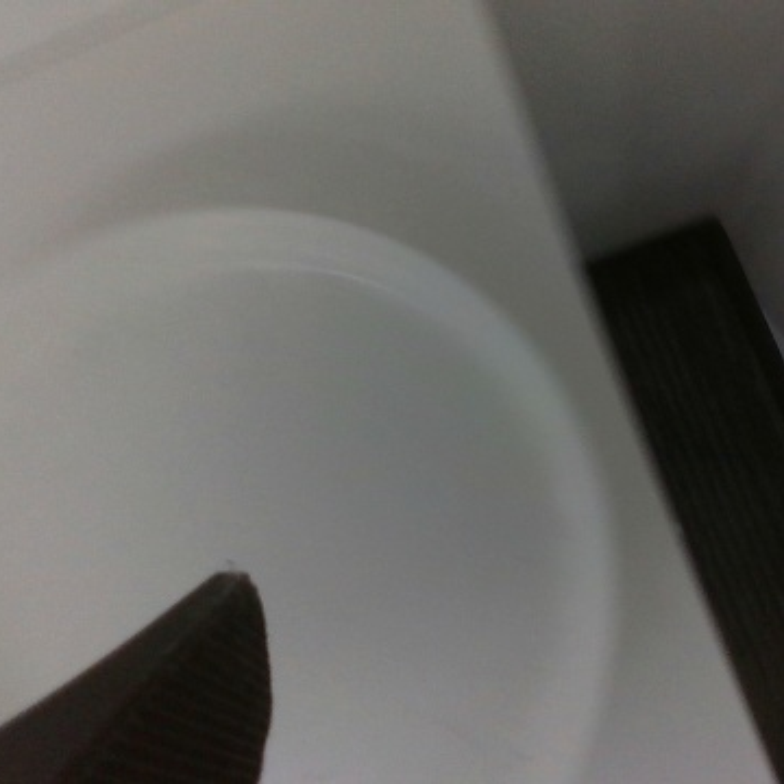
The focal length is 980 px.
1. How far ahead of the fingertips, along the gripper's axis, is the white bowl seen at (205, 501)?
Approx. 0.134 m
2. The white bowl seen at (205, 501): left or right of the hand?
Left
